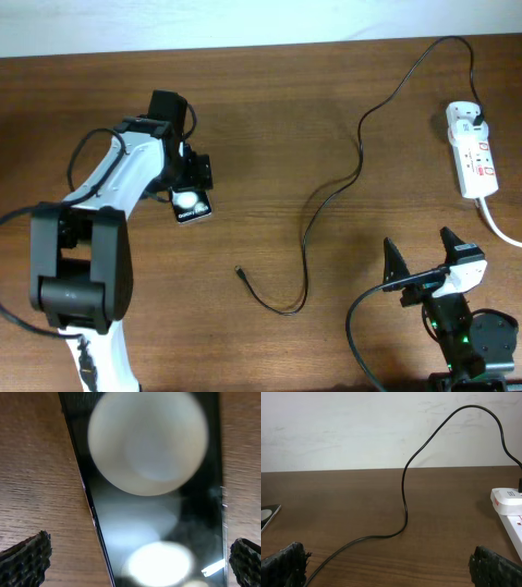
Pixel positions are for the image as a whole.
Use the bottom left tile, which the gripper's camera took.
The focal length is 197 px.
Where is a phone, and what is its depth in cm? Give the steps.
Location: (154, 517)
Edge pixels: (83, 481), (221, 473)
Apparent size = sqrt((221 - 83)**2 + (481 - 473)**2) = 138 px
True size ~ 7.5 cm
Depth = focal length * true size / apparent size = 197 * 7.5 / 138 = 10.7 cm
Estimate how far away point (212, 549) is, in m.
0.119
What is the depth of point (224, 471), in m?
0.108
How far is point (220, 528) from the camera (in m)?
0.117
